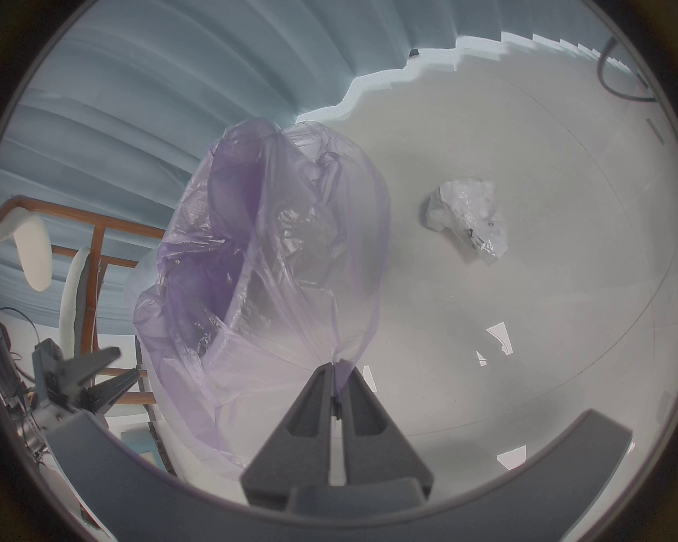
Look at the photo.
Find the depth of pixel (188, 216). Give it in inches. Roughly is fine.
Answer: Looks like 7 inches.
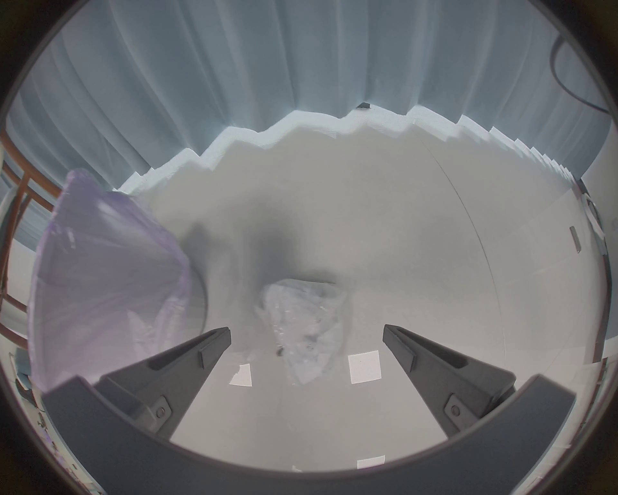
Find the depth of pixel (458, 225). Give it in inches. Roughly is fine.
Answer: Looks like 10 inches.
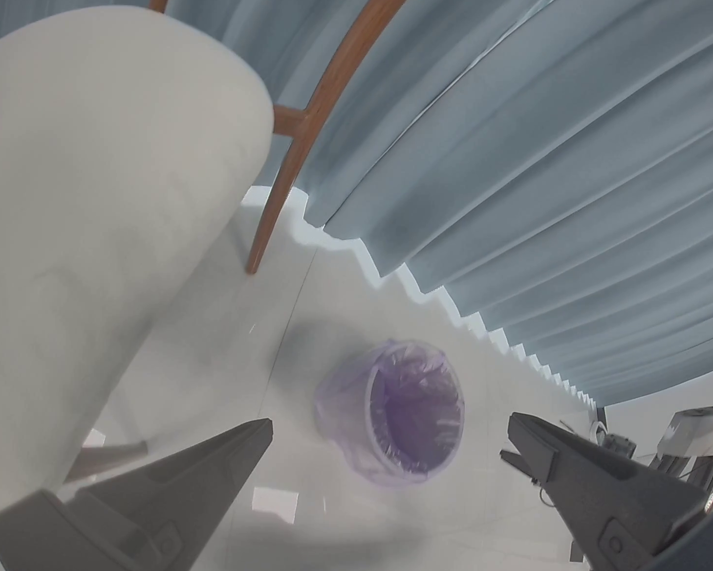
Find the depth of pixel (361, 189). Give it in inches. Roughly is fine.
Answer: Looks like 22 inches.
